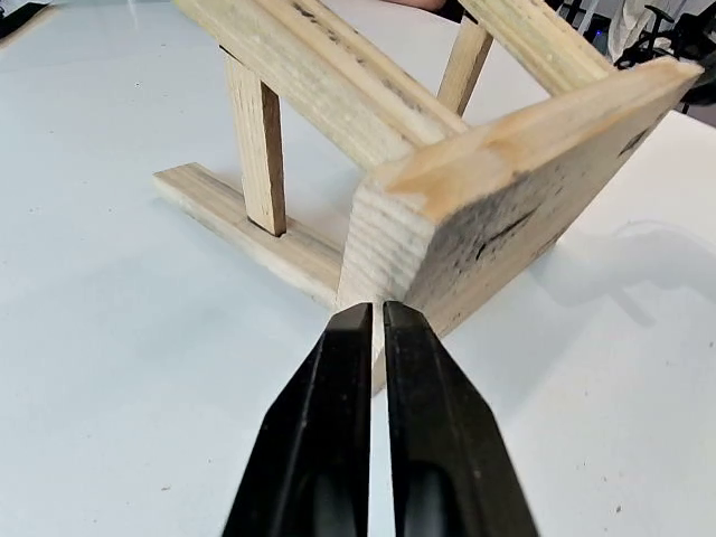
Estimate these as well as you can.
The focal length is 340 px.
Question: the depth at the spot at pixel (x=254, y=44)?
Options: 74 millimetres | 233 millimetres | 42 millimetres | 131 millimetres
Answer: 131 millimetres

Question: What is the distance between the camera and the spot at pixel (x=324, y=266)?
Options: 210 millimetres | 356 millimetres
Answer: 210 millimetres

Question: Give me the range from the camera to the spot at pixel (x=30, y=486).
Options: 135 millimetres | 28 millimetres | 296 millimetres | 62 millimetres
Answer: 135 millimetres

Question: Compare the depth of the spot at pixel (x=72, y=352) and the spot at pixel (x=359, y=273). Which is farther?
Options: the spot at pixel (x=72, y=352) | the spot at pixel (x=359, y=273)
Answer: the spot at pixel (x=72, y=352)

